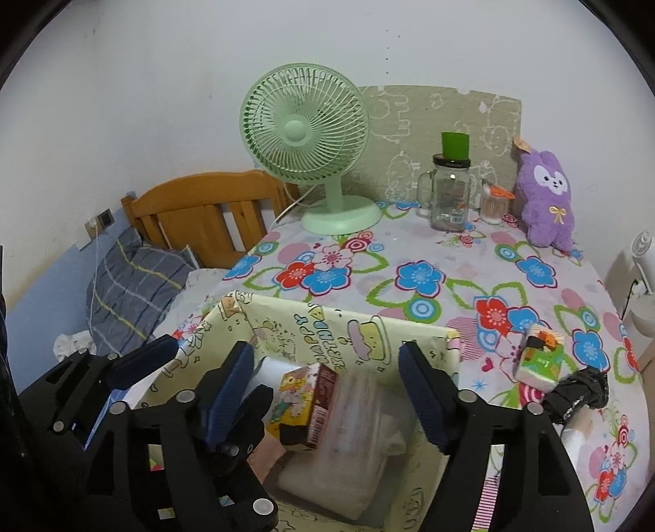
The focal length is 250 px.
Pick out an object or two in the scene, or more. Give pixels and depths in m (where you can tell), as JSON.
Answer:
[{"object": "green fan", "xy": [305, 131], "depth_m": 0.321}, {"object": "glass jar", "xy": [448, 196]}, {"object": "box", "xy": [368, 331], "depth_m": 0.174}, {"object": "wooden bed headboard", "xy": [196, 208], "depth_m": 0.757}, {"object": "green tissue pack", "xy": [536, 356], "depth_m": 0.180}, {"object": "cotton-swab cup", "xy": [491, 204], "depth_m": 0.414}]

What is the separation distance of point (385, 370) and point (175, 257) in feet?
2.925

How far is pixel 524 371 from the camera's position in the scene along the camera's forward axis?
17.9 centimetres

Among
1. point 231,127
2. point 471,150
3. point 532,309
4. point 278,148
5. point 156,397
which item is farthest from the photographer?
point 231,127

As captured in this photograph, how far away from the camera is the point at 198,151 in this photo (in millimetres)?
642

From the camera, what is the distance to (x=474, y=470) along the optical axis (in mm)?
40

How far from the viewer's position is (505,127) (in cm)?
35.7

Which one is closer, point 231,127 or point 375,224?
point 375,224

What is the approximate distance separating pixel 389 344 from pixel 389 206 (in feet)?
1.441

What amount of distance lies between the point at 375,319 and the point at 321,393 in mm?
70

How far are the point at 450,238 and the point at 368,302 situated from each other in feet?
0.718

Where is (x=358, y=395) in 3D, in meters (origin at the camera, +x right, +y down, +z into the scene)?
(0.024, 0.084, 0.170)

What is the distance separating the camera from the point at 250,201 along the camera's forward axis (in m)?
0.672

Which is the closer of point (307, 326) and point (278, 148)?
point (307, 326)

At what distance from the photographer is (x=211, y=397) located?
2.76 inches

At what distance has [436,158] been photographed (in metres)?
0.367

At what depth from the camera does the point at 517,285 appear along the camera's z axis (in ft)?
0.957

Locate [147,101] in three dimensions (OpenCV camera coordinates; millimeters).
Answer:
(-637, -642, 553)
